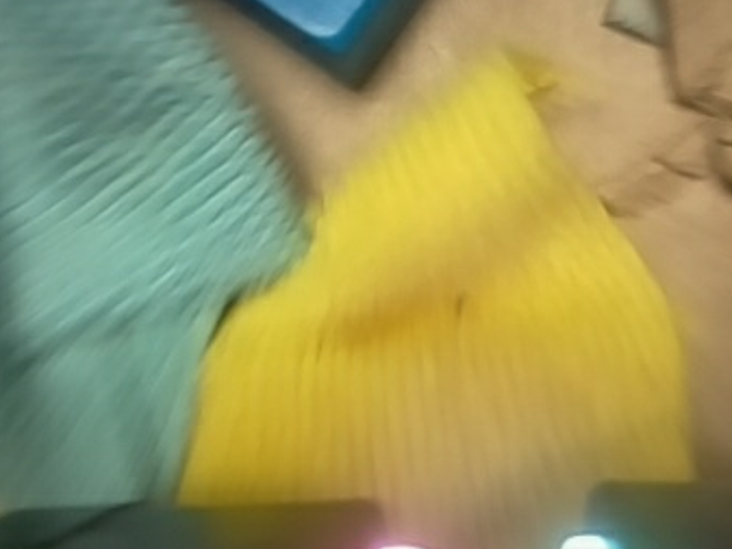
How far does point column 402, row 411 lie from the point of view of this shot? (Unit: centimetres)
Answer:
about 7.8 cm
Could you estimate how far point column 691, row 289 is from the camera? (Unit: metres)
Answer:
about 0.089 m
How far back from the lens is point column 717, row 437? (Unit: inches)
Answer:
about 3.5 in
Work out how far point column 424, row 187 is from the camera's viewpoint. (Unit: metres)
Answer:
about 0.079 m
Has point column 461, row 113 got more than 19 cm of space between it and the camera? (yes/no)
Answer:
no
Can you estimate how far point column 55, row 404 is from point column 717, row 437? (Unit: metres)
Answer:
about 0.080 m
